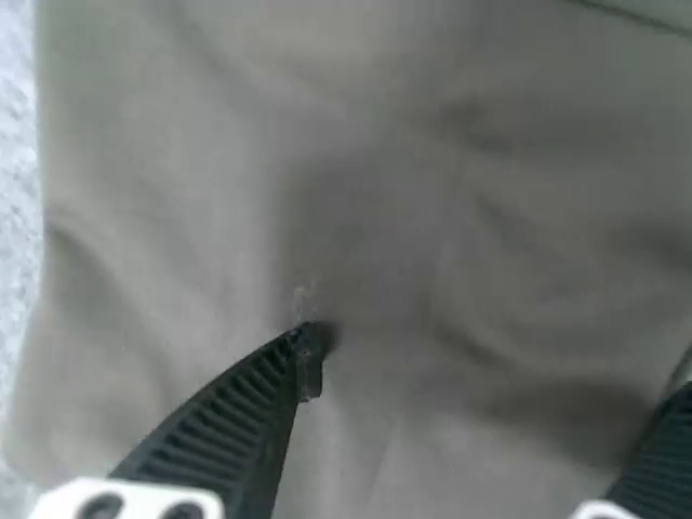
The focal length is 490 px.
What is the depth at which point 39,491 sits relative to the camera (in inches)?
6.25

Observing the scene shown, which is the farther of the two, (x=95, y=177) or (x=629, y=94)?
(x=95, y=177)

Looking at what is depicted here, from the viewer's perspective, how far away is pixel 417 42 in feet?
0.380

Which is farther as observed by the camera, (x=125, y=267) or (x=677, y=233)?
(x=125, y=267)

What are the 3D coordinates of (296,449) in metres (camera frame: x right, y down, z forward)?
(-0.017, 0.052, 0.136)

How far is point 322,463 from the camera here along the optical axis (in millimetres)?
135

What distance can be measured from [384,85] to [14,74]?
10.4cm

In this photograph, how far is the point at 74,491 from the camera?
2.80 inches

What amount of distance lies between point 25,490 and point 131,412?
53mm

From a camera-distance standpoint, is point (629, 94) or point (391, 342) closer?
point (629, 94)

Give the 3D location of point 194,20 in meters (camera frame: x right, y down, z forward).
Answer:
(-0.041, -0.061, 0.124)

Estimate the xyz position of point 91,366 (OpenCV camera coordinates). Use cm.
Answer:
(-8.0, 3.2, 14.8)

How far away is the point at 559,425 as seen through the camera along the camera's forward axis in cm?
12.0

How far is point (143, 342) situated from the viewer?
0.143 metres

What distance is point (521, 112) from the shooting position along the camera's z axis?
0.376 ft

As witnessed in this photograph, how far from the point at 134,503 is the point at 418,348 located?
77 mm

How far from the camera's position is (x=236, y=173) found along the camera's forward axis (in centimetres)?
12.9

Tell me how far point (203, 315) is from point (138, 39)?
0.246 ft

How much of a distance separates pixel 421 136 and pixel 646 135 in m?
0.051

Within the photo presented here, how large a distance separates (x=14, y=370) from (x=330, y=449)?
0.103 metres

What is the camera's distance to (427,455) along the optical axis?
13.6cm
